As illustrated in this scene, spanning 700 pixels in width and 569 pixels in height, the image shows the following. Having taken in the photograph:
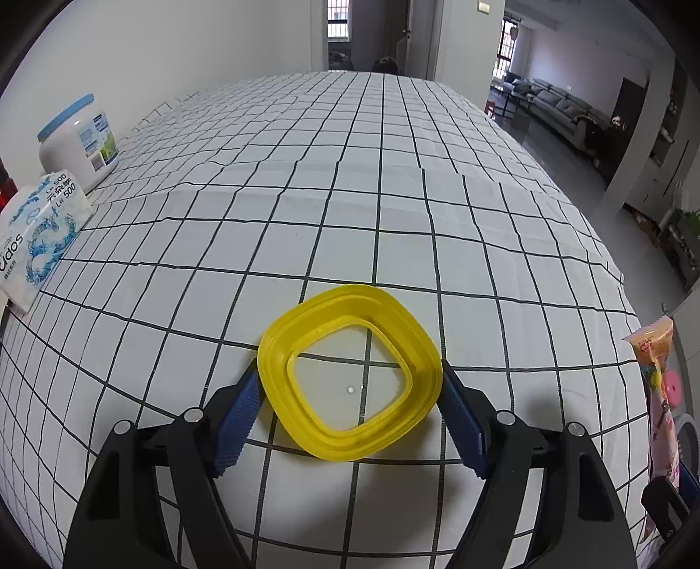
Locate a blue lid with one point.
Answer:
(65, 116)

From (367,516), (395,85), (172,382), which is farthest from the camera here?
(395,85)

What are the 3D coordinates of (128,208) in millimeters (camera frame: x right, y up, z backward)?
(-241, 92, -207)

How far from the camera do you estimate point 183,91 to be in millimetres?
554

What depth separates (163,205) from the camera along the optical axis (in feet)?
0.66

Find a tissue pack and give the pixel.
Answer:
(40, 241)

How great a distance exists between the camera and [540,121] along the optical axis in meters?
3.19

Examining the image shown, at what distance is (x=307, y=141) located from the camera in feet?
0.88

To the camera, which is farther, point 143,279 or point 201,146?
point 201,146

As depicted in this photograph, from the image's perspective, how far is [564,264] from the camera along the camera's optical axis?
0.554ft

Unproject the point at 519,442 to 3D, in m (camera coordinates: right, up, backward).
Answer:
(0.049, -0.043, -0.058)

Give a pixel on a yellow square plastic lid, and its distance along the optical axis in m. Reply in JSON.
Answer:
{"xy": [350, 377], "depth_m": 0.124}

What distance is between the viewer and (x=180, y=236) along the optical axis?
6.98 inches

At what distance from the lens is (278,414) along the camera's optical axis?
98 mm

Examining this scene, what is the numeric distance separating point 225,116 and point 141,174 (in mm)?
194

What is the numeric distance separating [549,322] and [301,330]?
155 mm

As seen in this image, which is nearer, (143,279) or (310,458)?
(310,458)

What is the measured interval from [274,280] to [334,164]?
141 millimetres

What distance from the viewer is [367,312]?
134 mm

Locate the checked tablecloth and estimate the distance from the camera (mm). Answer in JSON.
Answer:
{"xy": [350, 175], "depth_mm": 222}

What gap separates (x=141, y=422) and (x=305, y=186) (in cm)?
20.9
